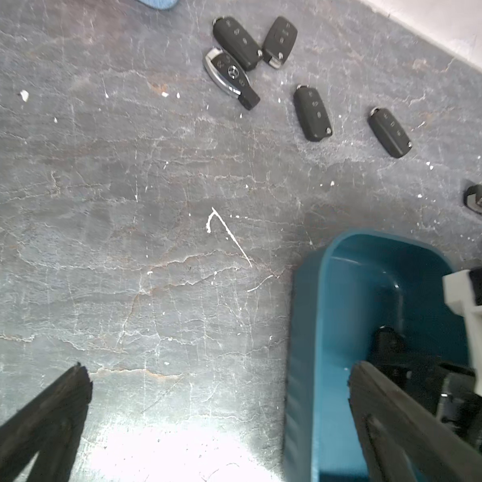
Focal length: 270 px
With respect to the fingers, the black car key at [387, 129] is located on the right.
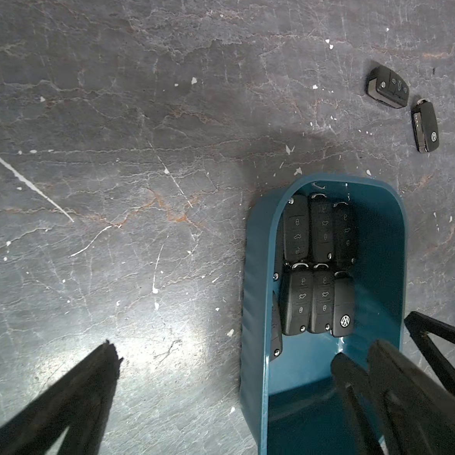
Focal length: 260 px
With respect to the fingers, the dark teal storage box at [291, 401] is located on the right.
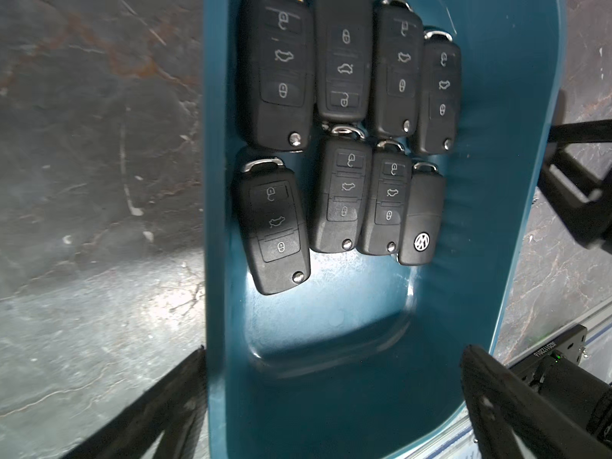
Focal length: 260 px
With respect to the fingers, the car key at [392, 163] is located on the right.
